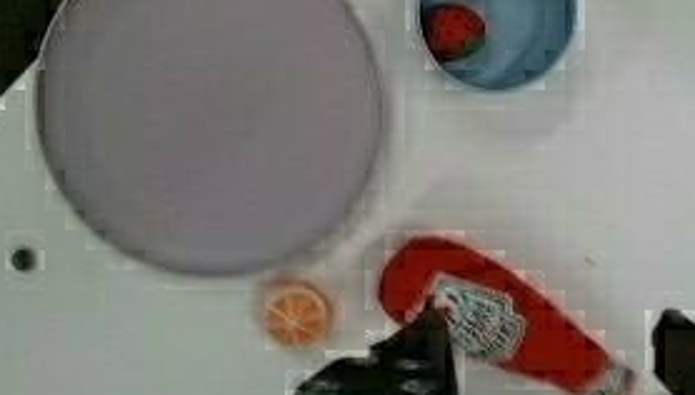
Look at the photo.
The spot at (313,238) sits 55.3 cm from the camera.
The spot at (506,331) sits 53.6 cm from the camera.
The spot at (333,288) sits 57.0 cm from the camera.
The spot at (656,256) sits 56.4 cm from the camera.
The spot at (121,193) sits 55.0 cm from the camera.
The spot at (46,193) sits 57.9 cm from the camera.
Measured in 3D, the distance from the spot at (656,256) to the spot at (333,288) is 24.2 cm.
